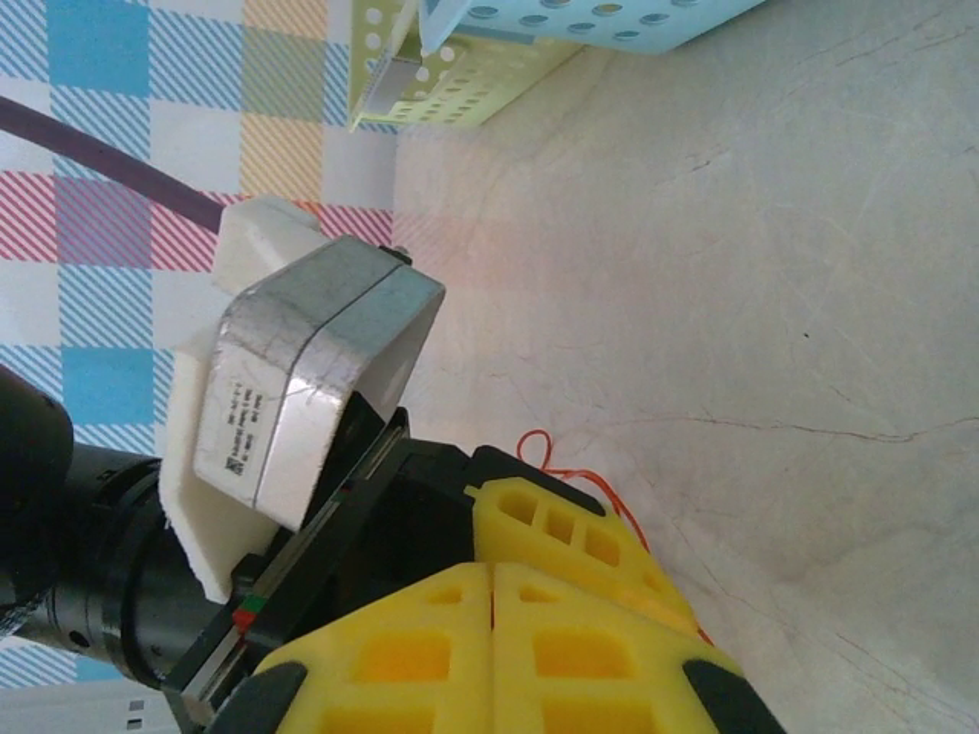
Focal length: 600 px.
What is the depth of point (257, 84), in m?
0.644
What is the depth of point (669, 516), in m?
0.202
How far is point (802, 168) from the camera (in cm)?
15.3
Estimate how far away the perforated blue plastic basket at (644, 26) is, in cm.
17.6
